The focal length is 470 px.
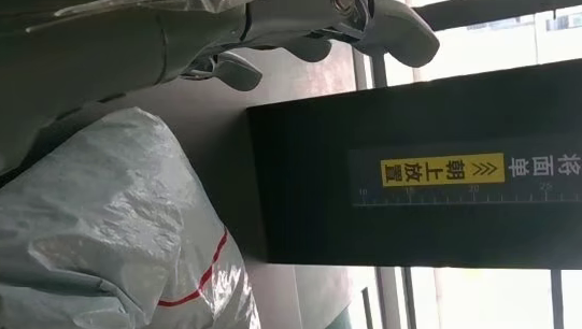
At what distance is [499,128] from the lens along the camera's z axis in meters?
0.299

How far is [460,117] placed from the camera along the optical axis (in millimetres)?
308

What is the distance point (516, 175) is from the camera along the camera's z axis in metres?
0.299

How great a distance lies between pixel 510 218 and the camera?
305 millimetres

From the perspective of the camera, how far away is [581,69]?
272mm

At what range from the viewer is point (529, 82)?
0.941 feet

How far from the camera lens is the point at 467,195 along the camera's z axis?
12.39 inches
